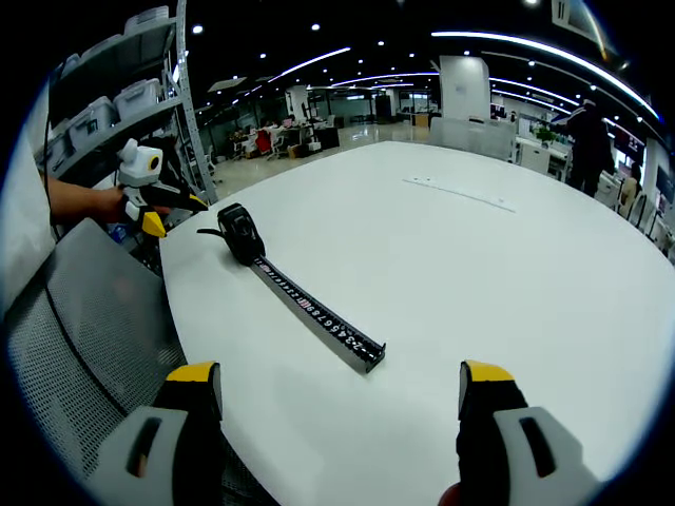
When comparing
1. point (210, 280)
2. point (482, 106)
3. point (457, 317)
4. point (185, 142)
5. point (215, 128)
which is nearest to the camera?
point (457, 317)

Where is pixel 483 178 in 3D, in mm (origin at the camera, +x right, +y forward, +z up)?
(427, 541, 246)

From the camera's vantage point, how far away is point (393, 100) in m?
5.325

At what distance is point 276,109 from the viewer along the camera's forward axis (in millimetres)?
5274

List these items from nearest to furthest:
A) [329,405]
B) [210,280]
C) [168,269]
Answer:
[329,405]
[210,280]
[168,269]

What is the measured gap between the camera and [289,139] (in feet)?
14.665

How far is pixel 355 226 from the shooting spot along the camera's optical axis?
0.379 metres

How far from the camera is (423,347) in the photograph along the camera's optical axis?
191 mm

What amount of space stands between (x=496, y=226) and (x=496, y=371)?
1.158ft

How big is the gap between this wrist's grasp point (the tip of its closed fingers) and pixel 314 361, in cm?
8.2

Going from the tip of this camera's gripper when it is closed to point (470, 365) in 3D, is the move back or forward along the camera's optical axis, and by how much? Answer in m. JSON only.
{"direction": "back", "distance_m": 0.035}

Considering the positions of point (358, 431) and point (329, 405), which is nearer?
point (358, 431)

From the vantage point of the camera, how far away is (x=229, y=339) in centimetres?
21.9

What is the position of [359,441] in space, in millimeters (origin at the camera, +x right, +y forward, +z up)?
(13, 131, -141)

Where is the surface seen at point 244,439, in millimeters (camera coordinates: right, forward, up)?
(-84, 131, -153)

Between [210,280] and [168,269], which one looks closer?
[210,280]

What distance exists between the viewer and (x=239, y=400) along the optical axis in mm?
163

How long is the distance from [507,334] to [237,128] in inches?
276.38

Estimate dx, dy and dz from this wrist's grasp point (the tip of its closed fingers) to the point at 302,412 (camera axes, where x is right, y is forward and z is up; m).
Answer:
(-0.037, 0.028, -0.067)

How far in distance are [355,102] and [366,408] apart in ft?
23.502

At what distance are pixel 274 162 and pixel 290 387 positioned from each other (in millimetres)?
4782

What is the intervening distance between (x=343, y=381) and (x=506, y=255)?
29.3 cm

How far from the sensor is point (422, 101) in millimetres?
4963

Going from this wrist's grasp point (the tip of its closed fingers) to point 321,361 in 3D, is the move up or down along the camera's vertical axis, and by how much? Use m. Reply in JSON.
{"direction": "down", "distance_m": 0.033}

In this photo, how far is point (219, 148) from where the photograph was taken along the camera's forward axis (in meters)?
5.072

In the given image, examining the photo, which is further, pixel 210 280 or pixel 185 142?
pixel 185 142

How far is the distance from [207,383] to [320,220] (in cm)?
35.9
